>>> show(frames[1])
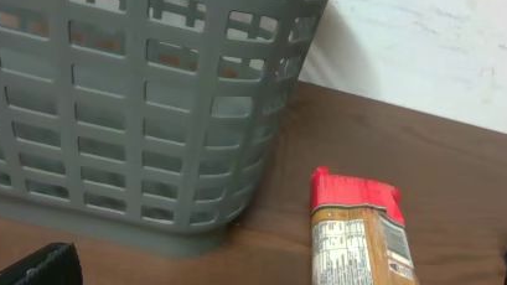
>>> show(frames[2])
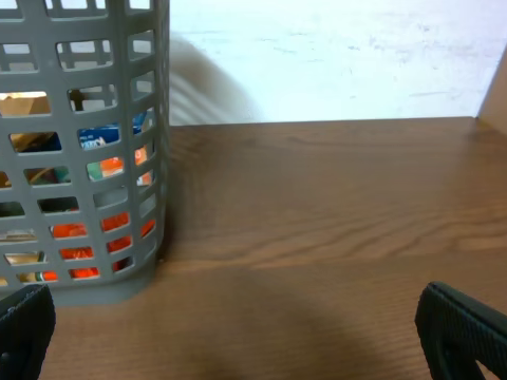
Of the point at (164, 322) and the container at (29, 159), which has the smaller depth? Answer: container at (29, 159)
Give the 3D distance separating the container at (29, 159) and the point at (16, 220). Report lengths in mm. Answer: 52
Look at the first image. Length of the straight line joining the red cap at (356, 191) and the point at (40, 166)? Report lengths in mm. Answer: 244
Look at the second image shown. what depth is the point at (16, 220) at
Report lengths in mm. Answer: 210
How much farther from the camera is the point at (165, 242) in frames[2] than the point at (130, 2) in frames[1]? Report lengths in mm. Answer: 177
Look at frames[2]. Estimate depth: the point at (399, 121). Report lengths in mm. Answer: 660
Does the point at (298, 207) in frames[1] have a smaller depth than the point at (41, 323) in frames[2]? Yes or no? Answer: no
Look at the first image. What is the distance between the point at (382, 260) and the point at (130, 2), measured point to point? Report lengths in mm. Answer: 235
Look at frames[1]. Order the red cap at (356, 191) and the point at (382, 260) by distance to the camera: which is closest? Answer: point at (382, 260)
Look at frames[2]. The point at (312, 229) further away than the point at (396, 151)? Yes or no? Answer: no
